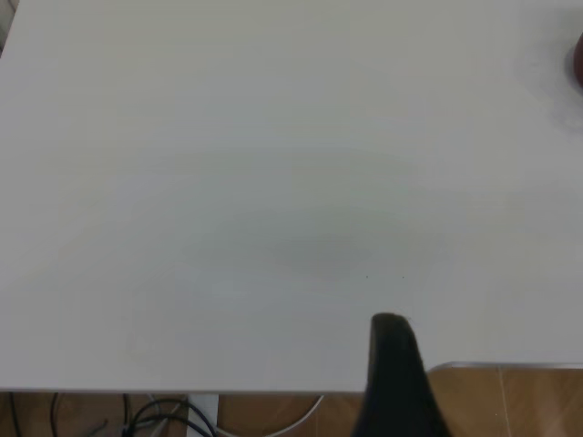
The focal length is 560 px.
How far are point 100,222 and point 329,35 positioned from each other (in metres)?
0.31

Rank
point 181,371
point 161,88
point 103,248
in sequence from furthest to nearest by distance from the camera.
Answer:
1. point 161,88
2. point 103,248
3. point 181,371

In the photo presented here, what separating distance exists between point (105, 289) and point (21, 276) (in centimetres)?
7.6

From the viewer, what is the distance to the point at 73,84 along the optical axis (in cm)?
58.9

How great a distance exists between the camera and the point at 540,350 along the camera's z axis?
0.46 m

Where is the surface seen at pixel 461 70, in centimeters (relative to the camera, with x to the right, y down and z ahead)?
(17.2, -16.3, 59.0)

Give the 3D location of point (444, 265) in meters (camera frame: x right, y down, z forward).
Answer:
(0.130, 0.036, 0.495)

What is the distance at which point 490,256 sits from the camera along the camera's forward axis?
498 mm

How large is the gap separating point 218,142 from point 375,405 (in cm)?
48.4

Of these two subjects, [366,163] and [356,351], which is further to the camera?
[366,163]

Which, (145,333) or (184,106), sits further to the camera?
(184,106)

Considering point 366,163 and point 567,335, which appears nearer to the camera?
point 567,335

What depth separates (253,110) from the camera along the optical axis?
572 millimetres

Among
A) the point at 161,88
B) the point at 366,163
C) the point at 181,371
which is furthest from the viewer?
the point at 161,88

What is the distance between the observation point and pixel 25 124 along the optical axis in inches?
22.36

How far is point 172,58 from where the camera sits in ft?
1.98

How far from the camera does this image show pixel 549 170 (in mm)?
535

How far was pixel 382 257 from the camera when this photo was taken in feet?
1.64

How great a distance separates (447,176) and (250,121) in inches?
7.98

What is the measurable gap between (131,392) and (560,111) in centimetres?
48.3

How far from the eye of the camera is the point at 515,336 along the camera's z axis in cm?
46.7

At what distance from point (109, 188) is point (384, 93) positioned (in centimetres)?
29.1

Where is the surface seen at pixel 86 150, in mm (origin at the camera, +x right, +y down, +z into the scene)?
(-208, -74, 553)
